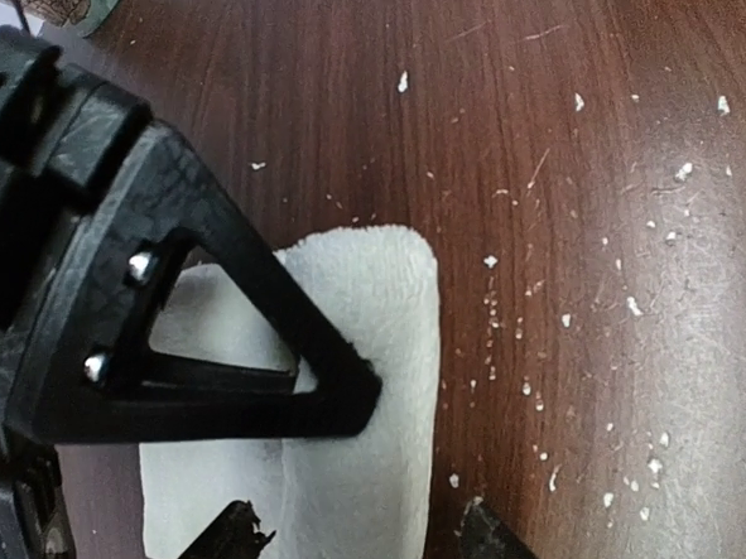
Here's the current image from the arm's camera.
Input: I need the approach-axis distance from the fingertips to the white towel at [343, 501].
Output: About 1.0 in.
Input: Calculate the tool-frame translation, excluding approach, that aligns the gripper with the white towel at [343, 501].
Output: Left by 0.2 in / down by 0.8 in.
